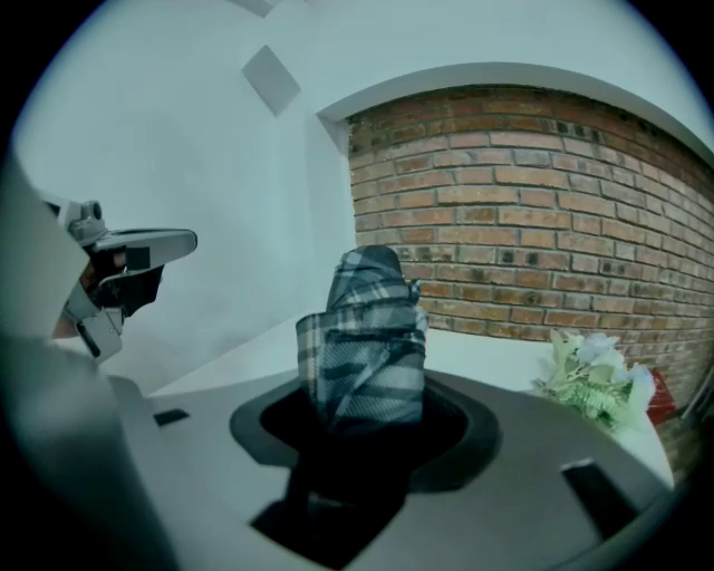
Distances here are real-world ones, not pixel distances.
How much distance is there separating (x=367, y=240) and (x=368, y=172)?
252mm

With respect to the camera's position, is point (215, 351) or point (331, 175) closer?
point (215, 351)

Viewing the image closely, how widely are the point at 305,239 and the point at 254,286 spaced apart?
21.7 cm

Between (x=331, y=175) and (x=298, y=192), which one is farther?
(x=331, y=175)

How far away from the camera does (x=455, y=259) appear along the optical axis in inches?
19.04

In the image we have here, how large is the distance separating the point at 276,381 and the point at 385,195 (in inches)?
23.70

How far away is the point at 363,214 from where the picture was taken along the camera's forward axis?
0.599m

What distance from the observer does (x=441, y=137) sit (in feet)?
1.295

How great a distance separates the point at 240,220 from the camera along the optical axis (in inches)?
16.61

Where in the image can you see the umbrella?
[366, 335]

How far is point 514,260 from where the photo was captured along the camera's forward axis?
392 mm

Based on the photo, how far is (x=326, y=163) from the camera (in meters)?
0.492

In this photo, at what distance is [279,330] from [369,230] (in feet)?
1.478

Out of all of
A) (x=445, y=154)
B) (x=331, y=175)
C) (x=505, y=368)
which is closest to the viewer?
(x=505, y=368)

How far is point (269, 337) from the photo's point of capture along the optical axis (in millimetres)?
393

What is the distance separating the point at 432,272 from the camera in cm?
53.2

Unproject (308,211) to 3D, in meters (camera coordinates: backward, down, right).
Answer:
(-0.466, -0.216, -0.153)

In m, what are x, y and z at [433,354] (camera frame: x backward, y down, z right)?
(-0.290, 0.132, 0.138)
